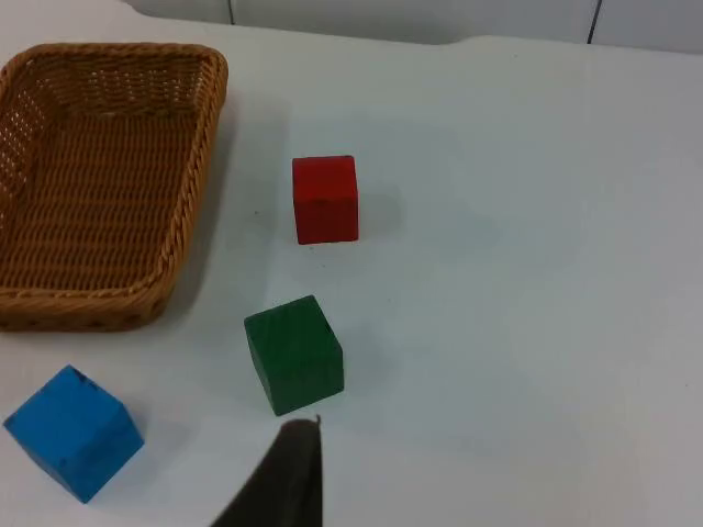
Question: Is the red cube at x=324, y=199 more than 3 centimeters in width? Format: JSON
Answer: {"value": true}

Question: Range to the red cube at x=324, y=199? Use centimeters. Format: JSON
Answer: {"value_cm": 49.7}

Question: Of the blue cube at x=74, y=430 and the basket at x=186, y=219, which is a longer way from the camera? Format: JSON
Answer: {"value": "basket"}

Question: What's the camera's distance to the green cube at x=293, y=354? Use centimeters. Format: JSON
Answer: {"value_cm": 40.9}

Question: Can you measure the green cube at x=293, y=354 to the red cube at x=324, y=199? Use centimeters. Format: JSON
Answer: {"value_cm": 13.9}

